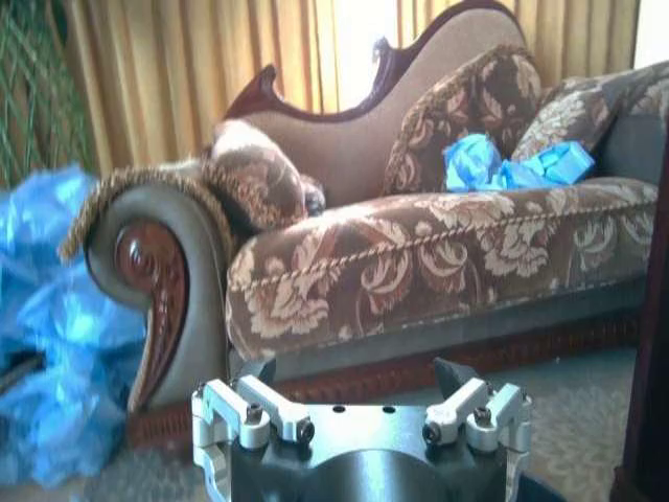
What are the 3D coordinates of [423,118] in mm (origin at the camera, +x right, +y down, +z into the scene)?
(365, -439, 1471)

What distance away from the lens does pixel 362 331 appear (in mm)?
857

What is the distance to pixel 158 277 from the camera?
0.813 m

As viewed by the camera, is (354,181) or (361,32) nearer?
(354,181)

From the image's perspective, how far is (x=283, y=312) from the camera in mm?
816

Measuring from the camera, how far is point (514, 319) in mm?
1015

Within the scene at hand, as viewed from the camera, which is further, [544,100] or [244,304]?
[544,100]

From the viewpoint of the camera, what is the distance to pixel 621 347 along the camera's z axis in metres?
1.151

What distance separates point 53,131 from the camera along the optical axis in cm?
190.7

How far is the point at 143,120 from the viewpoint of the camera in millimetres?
2101

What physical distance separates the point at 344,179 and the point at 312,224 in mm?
735

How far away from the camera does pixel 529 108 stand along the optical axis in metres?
1.536

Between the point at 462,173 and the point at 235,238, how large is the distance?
0.828 metres

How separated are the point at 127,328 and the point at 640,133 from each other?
171.8 cm

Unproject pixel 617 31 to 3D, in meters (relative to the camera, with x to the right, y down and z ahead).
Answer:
(2.175, -1.304, 2.652)

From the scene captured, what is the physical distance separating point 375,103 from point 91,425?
1.519 meters

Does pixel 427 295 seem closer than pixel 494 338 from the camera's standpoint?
Yes

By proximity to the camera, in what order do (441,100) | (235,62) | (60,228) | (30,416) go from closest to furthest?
(30,416), (60,228), (441,100), (235,62)

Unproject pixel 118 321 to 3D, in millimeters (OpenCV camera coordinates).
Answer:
(-689, 158, 1053)

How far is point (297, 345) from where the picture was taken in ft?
2.742

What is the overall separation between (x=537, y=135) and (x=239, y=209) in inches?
45.66

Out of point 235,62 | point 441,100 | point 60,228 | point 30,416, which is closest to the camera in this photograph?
point 30,416

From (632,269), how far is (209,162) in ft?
3.994
